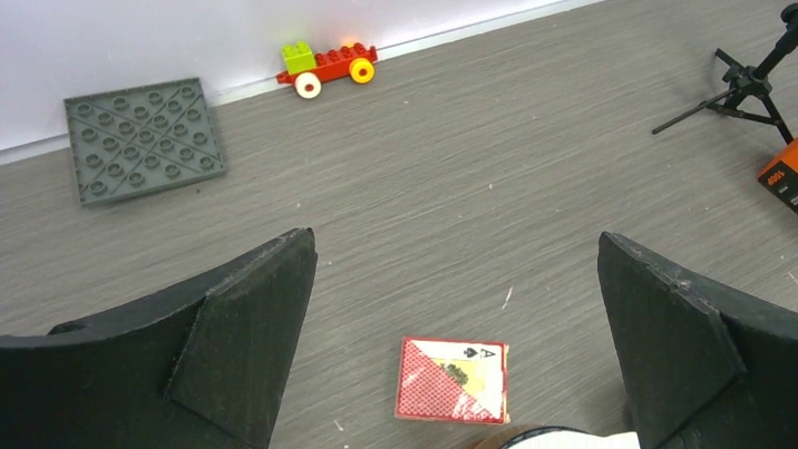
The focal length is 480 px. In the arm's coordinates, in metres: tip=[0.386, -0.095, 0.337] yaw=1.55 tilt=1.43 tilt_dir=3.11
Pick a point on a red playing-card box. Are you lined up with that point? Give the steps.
Red playing-card box: at (451, 371)
Where the gripper would land if lowered vertically: (430, 393)
Offset right in the image ≈ 0.018 m
Offset up in the image ≈ 0.017 m
Image right, in the arm's axes = (cos(yaw), sin(yaw)) = (cos(1.55), sin(1.55)) = (0.021, 1.000)
Image up, in the arm's axes = (-sin(yaw), cos(yaw)) = (-1.000, 0.021)
Move = offset right * image right + offset up * image up = 0.018 * (0.021, 1.000) + 0.017 * (-1.000, 0.021) = (-0.017, 0.018) m
Target = tip + move = (0.386, -0.095) + (-0.017, 0.018) = (0.369, -0.077) m
Distance to move = sqrt((-0.017)^2 + 0.018^2) = 0.025 m
Lined up (within 0.02 m)? 0.025 >= 0.02, so no
